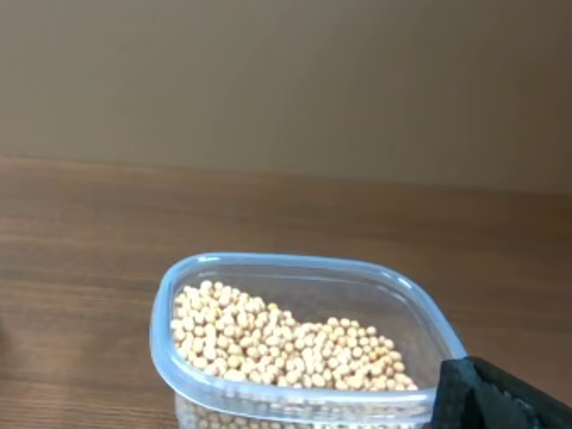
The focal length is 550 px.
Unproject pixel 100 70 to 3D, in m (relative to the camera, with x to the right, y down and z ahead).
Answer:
(-0.196, -0.154, 0.555)

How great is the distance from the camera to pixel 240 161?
2.087ft

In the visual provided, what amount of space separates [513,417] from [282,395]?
17.6 cm

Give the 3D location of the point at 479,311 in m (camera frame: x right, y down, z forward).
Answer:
(0.149, 0.075, 0.475)

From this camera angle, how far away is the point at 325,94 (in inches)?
24.19

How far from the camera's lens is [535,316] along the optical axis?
48.3cm

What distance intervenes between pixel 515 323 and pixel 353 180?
25.6 centimetres

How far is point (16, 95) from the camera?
21.67 inches

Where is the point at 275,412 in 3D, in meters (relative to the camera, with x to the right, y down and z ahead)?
(-0.006, 0.087, 0.251)

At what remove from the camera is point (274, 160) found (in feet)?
2.11

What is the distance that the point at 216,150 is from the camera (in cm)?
62.4

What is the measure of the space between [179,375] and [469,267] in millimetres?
350

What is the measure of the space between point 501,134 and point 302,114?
0.23 metres

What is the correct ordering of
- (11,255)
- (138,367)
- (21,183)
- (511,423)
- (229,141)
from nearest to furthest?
1. (511,423)
2. (138,367)
3. (11,255)
4. (21,183)
5. (229,141)

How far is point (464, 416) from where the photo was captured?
0.10 meters

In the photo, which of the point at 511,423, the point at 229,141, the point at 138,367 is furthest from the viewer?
the point at 229,141

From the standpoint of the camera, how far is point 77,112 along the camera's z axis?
1.879 ft

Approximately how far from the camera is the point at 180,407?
0.28 metres

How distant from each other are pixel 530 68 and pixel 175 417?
1.764ft

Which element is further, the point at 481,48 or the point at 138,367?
the point at 481,48

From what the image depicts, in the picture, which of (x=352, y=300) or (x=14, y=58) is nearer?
(x=352, y=300)

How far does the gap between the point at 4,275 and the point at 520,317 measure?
0.41m

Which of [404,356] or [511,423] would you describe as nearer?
[511,423]
